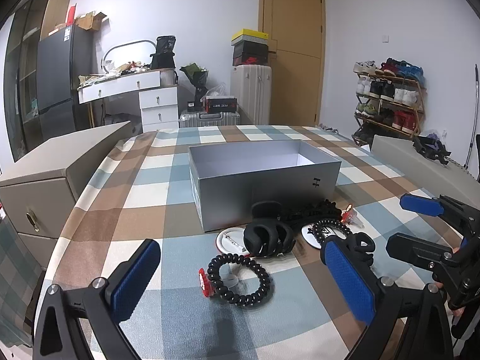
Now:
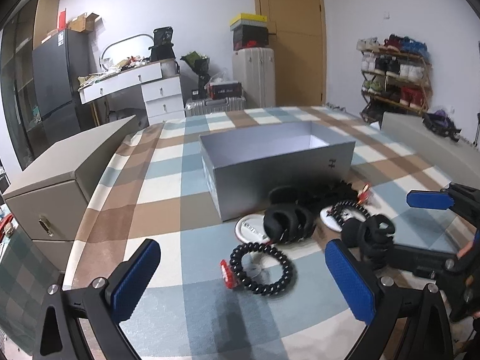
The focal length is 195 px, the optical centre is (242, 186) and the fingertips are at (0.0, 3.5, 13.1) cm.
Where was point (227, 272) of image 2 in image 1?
[204, 281]
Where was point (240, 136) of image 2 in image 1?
[229, 150]
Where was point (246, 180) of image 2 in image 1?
[231, 193]
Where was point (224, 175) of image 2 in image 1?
[210, 186]
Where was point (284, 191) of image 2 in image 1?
[266, 206]
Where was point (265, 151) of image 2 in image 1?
[252, 166]
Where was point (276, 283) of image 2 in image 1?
[252, 295]
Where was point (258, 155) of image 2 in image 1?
[245, 170]
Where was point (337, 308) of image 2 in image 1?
[317, 320]
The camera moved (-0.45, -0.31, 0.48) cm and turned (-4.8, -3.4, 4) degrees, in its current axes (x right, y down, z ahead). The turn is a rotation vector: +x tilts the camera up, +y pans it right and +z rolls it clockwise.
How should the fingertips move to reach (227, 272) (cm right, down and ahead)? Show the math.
In image 1: (204, 281)
Lens distortion: too large to triangulate
Depth ≈ 13.8 cm
Right of the camera ≈ -1.2 cm
Down from the camera ≈ 6.6 cm
Offset = (right, down, depth) − fingertips = (-1.2, 6.6, 13.8) − (0.0, 3.5, 13.1) = (-1.2, 3.1, 0.7) cm
Is that point where the fingertips would close? no
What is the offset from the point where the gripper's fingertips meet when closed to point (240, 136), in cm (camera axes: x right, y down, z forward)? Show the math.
In image 1: (229, 150)
Lens distortion: small
Without the rotation = (229, 150) rotated by (4.8, 3.4, -4) degrees = (237, 134)
Disparity in x = 237 − 240 = -3 px, too small to triangulate
Depth ≈ 26.2 cm
Right of the camera ≈ -0.3 cm
Down from the camera ≈ -6.9 cm
Offset = (right, down, depth) − fingertips = (-0.3, -6.9, 26.2) − (0.0, 3.5, 13.1) = (-0.3, -10.4, 13.1) cm
Is that point where the fingertips would close? no
